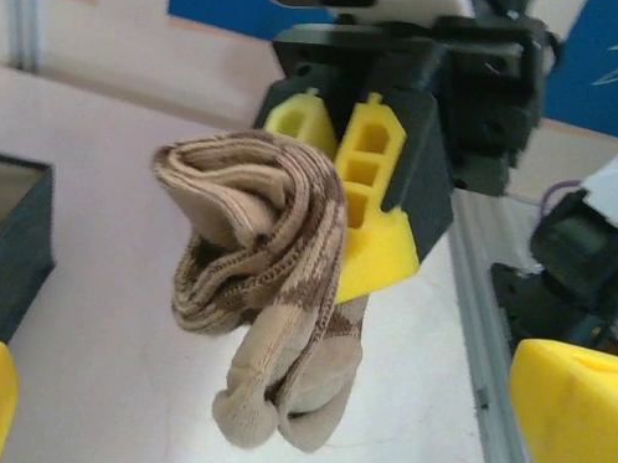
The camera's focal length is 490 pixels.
gripper-frame up/down to the rolled brown-cream diamond-patterned sock (centimetres): 0.6 up
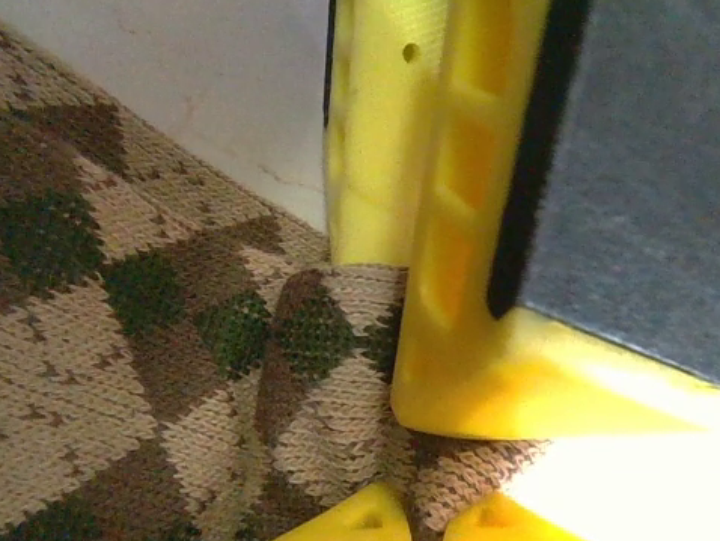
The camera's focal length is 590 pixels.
gripper-frame up/down to the brown-cream diamond-patterned sock at pixel (74,380) (centimetres): 2.5 up
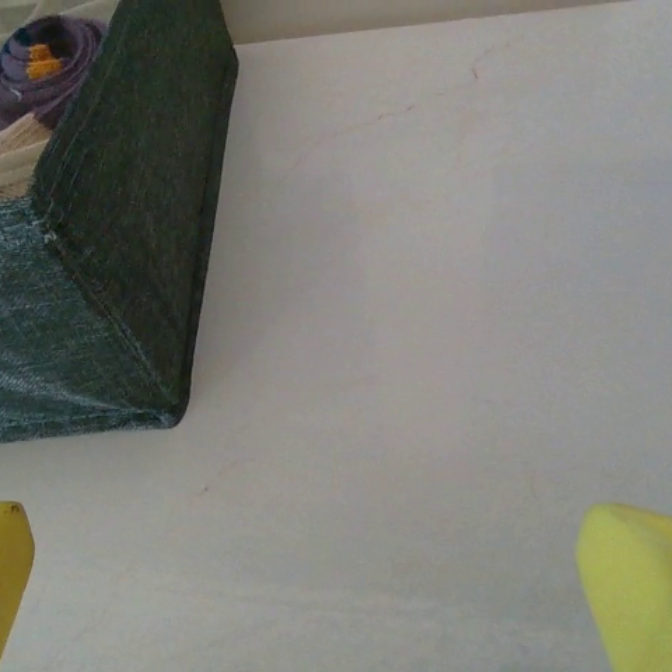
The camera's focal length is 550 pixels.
gripper-frame up/down to the purple sock at pixel (46,63) (centimetres): 7.2 up
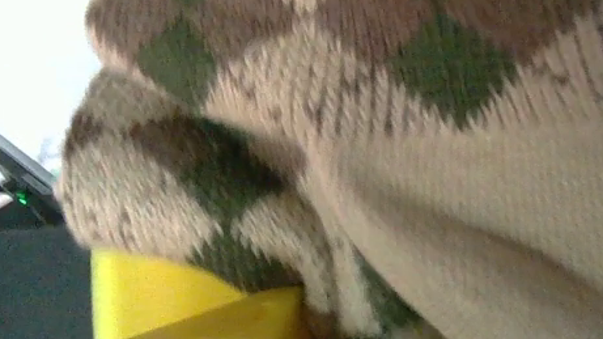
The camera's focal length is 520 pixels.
gripper-frame up/down to the diamond sock at pixel (394,77) (centimetres): 4.7 up
